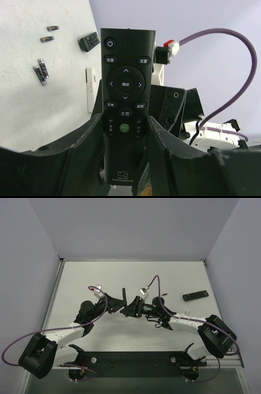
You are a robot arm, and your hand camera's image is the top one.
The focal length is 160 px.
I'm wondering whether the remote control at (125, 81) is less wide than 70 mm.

yep

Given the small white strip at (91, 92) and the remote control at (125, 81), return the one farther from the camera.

Depth comparison of the small white strip at (91, 92) and the remote control at (125, 81): the farther is the small white strip.

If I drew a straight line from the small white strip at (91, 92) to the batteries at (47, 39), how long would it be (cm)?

The real-world distance between the small white strip at (91, 92) and the batteries at (47, 39) is approximately 19.7 cm.

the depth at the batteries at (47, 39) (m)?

The distance from the camera to the batteries at (47, 39) is 0.367 m.

